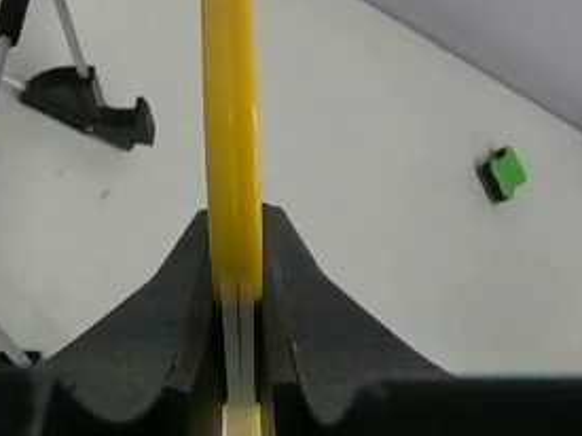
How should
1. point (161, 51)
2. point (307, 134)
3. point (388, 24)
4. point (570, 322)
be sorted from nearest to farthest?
point (161, 51)
point (307, 134)
point (388, 24)
point (570, 322)

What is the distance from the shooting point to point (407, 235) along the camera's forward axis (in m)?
0.667

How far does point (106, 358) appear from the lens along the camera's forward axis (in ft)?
0.271

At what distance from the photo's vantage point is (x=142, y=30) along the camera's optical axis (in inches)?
20.02

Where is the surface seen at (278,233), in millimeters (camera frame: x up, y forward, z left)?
(-2, 131, 2)

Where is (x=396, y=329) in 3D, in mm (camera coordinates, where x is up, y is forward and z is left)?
(-78, 609, -75)

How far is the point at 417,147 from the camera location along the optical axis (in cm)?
73.2

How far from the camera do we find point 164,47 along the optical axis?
0.519m

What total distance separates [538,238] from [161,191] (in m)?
0.504

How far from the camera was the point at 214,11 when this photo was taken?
0.323ft

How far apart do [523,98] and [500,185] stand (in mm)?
215

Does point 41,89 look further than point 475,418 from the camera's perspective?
Yes

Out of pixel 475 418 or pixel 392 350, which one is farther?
pixel 392 350

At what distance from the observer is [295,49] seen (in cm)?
63.5

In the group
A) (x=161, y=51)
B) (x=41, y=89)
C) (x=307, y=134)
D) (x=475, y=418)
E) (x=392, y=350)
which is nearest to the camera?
(x=475, y=418)

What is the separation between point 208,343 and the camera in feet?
0.305

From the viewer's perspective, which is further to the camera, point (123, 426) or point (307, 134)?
point (307, 134)

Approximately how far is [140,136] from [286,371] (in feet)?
1.245

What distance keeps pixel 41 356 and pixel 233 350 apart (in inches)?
11.69

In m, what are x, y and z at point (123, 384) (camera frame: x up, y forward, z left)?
(-0.015, 0.075, 0.015)

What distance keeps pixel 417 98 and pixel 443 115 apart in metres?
0.042

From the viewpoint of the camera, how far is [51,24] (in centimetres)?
45.2

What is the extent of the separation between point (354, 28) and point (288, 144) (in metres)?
0.186
